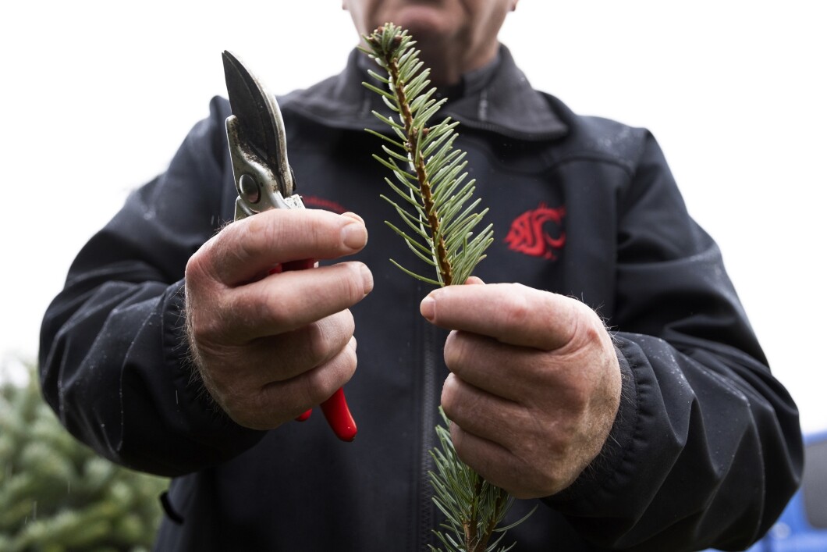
**Can you tell me which is farther away, the pruning shears or the jacket collar?**
the jacket collar

**Quick one: depth of the branch stem located at [419, 169]? (in cm)**
55.1 centimeters

**From where this photo was taken, how far away is pixel [428, 351]? (in cm)**
83.5 centimeters

